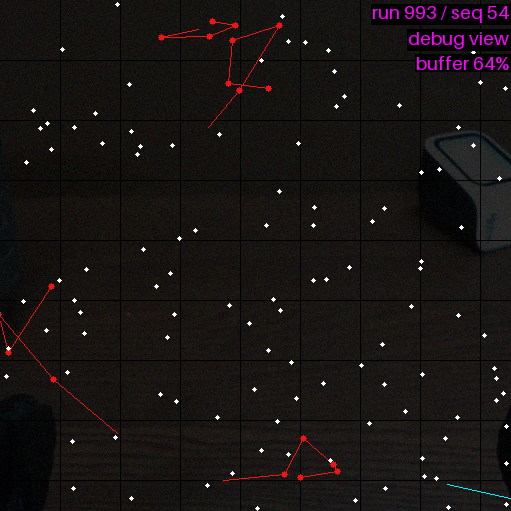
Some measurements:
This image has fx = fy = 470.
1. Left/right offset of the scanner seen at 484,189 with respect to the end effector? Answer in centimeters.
20.8 cm to the right
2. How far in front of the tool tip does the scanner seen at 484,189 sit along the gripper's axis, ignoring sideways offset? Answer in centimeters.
37.3 cm
